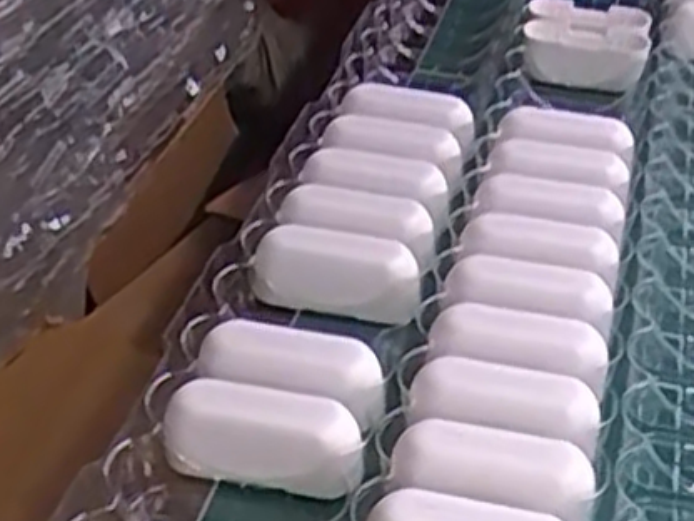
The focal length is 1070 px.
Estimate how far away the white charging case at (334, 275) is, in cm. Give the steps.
Edges: (251, 260), (420, 287)
Real span ~ 6.5 cm
Apparent span = sqrt((420 - 251)**2 + (287 - 260)**2) = 171 px
Depth = focal length * real span / apparent span = 1070 * 6.5 / 171 = 40.7 cm
